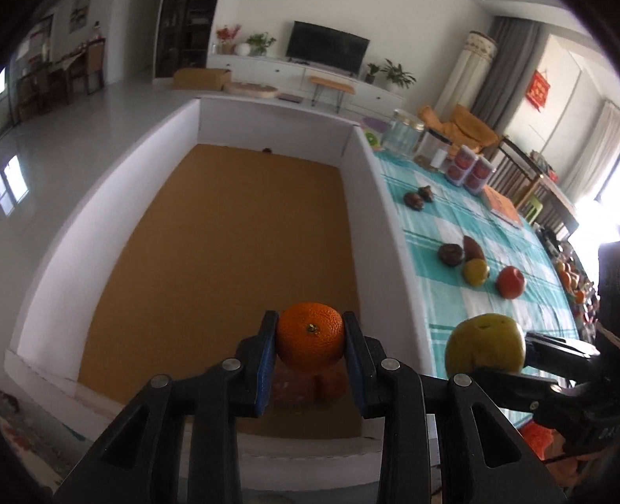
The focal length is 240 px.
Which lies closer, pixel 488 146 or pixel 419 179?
pixel 419 179

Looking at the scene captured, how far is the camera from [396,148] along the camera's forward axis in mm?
576

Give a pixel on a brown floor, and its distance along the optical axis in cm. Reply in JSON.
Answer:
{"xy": [217, 247], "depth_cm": 26.6}

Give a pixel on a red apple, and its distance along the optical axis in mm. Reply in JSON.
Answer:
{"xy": [511, 282], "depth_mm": 339}

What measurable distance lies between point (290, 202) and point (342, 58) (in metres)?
2.766

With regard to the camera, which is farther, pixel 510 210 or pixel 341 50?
pixel 341 50

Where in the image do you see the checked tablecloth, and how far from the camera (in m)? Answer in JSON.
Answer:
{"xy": [504, 239], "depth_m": 0.523}

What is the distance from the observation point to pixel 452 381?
0.065 metres

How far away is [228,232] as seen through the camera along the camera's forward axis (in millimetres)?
284

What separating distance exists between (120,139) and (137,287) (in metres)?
1.811

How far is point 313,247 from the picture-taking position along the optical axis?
304mm

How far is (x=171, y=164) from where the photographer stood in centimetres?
30.7

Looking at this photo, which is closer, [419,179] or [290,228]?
[290,228]

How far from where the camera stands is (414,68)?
205.2cm

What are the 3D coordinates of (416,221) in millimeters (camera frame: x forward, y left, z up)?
(424, -200, 58)

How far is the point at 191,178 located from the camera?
0.325 m

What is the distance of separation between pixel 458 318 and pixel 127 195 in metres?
0.462

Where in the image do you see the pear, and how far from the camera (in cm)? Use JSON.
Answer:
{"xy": [485, 343], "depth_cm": 9.0}

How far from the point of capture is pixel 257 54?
203.1 centimetres

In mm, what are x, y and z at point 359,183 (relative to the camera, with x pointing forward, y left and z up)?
(326, -70, 95)

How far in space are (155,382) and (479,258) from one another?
18.64 inches

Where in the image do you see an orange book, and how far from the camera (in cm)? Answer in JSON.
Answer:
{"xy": [504, 206], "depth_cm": 63.2}
